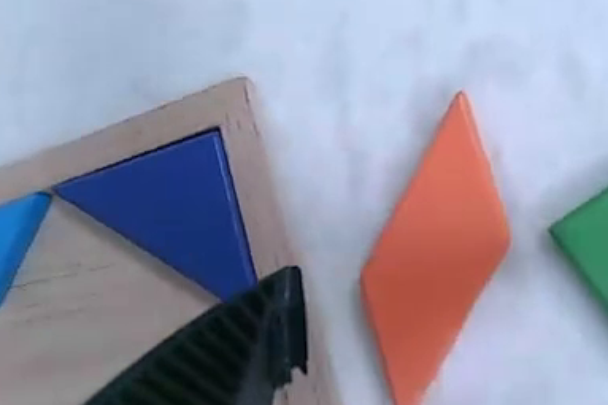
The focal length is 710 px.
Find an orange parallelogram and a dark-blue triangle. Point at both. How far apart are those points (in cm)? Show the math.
Orange parallelogram: pixel (446, 239), depth ~ 15.5 cm
Dark-blue triangle: pixel (167, 199), depth ~ 16.9 cm
Difference in the image plane ~ 6.5 cm
Depth difference = 16.9 - 15.5 = 1.4 cm
Total distance = sqrt(difference in the image plane**2 + depth difference**2) = sqrt(6.5**2 + 1.4**2) = 6.6 cm
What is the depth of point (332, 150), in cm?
16.9
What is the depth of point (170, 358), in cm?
10.0
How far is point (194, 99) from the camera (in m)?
0.170
